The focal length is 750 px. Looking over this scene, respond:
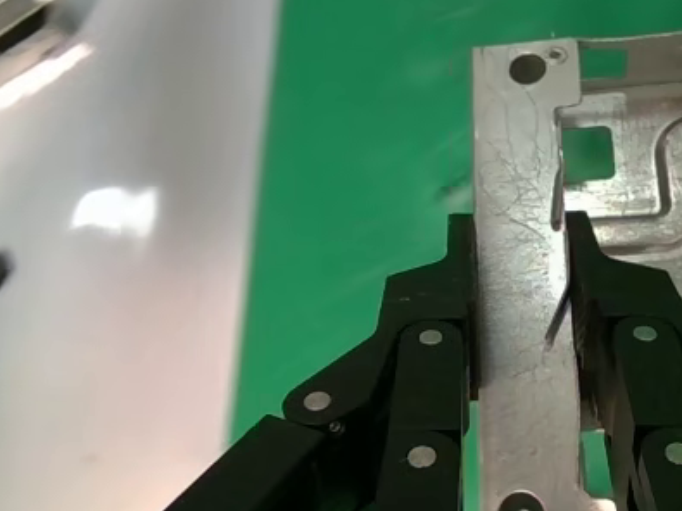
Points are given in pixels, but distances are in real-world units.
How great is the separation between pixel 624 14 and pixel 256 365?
0.16 metres

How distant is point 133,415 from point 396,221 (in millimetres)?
252

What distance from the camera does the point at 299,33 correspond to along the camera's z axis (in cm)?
28.3

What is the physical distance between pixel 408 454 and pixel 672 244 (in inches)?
4.13

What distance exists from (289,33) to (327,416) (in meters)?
0.21

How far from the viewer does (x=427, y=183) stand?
0.23 m

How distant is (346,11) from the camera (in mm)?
273

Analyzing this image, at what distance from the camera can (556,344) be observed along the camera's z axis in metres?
0.14

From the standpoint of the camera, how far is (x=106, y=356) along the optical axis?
0.46 metres

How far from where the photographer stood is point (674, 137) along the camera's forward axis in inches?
6.96

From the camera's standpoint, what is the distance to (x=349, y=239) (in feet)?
0.80

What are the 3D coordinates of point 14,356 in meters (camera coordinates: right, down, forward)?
(-0.201, 0.063, 0.513)

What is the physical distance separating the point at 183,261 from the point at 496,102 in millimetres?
307

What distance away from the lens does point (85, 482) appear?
44.0cm

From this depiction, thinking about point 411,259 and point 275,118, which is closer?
point 411,259

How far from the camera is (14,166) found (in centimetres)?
57.9

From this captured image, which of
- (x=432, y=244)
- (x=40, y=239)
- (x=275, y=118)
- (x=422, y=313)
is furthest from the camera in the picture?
(x=40, y=239)

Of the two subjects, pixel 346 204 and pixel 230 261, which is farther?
pixel 230 261

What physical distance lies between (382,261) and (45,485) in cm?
31.4

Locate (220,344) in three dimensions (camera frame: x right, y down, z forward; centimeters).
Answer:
(-6.0, 4.5, 40.4)

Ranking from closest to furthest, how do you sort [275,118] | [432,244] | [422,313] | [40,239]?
[422,313] < [432,244] < [275,118] < [40,239]

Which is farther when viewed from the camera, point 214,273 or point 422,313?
point 214,273

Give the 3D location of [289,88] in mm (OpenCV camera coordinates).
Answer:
(-18, -61, 279)
